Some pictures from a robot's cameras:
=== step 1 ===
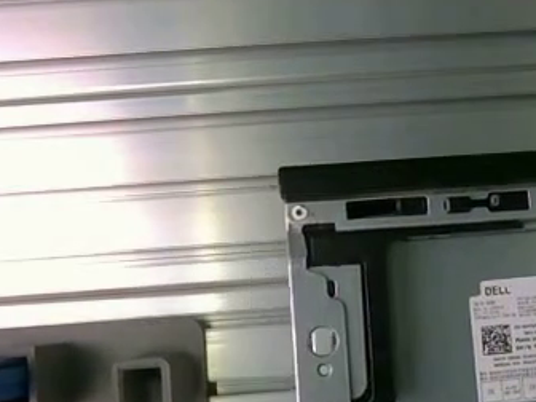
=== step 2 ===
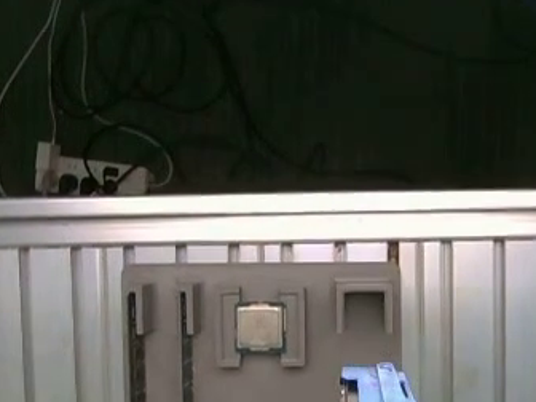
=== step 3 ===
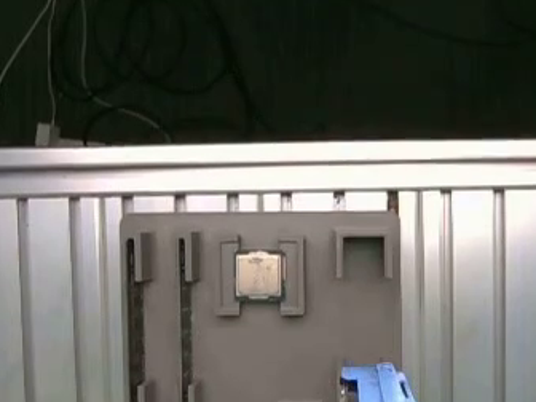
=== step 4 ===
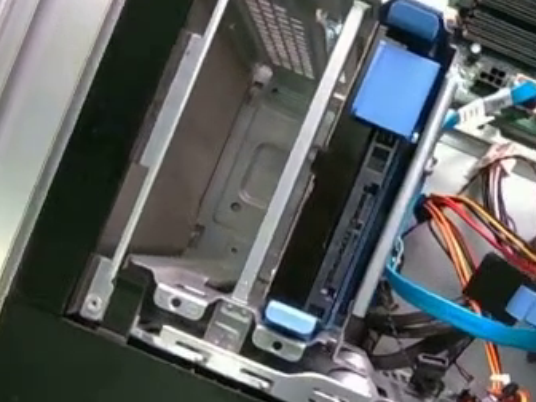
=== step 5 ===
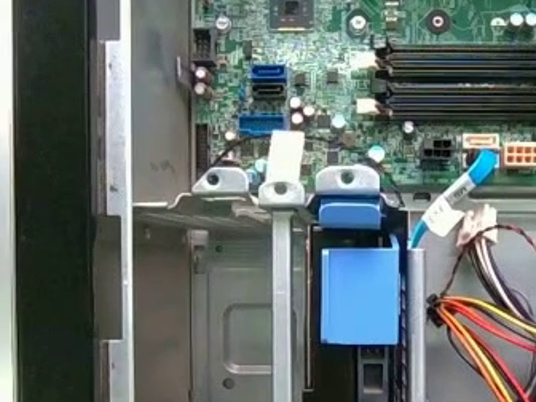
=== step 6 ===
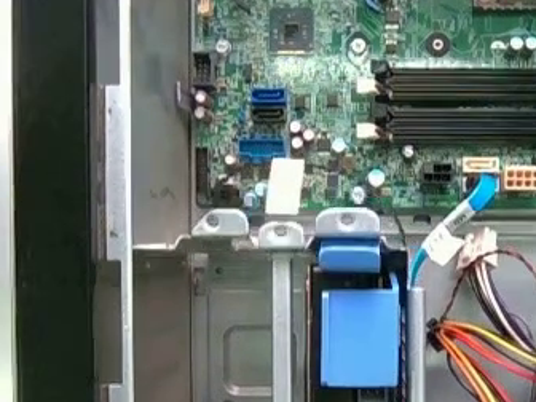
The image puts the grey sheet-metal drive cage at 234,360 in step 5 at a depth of thirty-two centimetres.
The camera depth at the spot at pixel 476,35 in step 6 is thirty-one centimetres.
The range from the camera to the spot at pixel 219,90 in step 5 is thirty-two centimetres.
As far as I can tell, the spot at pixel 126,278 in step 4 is twenty centimetres from the camera.
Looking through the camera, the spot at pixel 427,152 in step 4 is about twenty-one centimetres away.
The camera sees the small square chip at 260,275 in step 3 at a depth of forty-six centimetres.
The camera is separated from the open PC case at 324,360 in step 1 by nineteen centimetres.
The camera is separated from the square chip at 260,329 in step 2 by forty-six centimetres.
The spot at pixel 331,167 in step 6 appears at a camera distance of thirty-one centimetres.
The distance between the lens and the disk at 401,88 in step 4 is twenty-one centimetres.
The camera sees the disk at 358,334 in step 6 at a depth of seventeen centimetres.
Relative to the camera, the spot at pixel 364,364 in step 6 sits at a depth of seventeen centimetres.
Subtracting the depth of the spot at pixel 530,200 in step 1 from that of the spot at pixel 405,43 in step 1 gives nineteen centimetres.
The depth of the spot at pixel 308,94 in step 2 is one hundred thirty-three centimetres.
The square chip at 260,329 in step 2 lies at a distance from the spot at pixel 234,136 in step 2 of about ninety-two centimetres.
